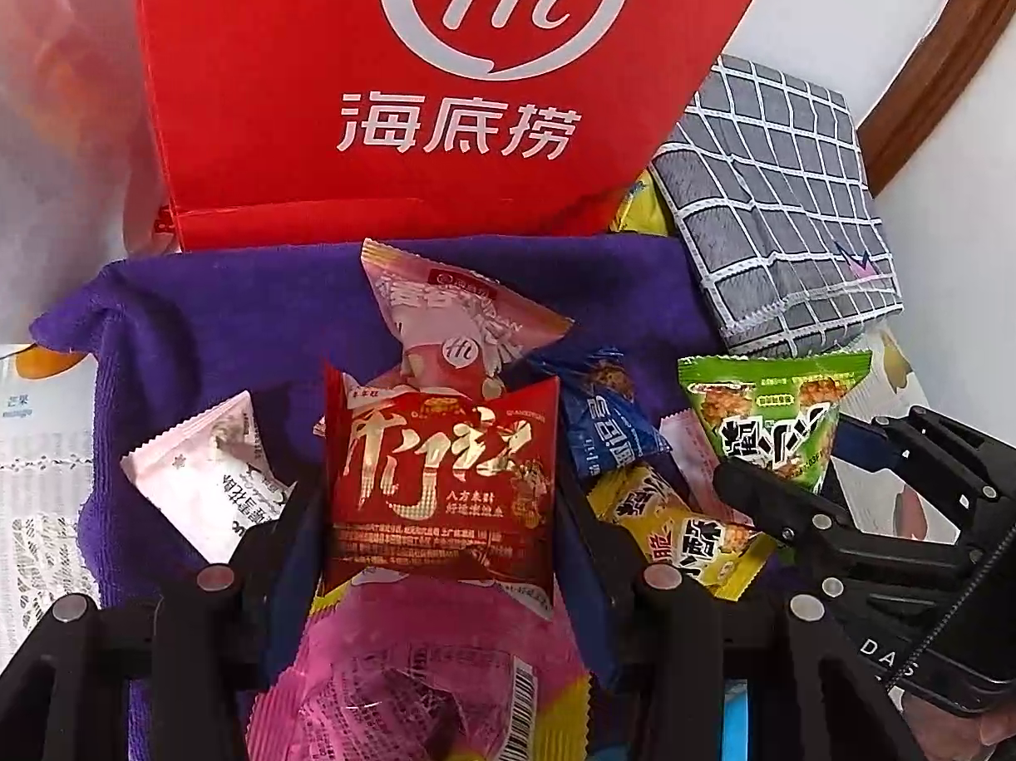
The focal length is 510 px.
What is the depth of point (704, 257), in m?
0.245
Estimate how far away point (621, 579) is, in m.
0.074
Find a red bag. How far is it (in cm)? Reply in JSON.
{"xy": [429, 2], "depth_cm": 13.2}
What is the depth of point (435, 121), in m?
0.177
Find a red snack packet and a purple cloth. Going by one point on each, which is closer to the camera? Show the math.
Red snack packet: at (438, 483), depth ≈ 10.3 cm
Purple cloth: at (180, 332), depth ≈ 18.8 cm
Compare the depths: 10.3 < 18.8
Closer to the camera: red snack packet
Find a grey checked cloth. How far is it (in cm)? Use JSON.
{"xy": [762, 175], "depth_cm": 29.7}
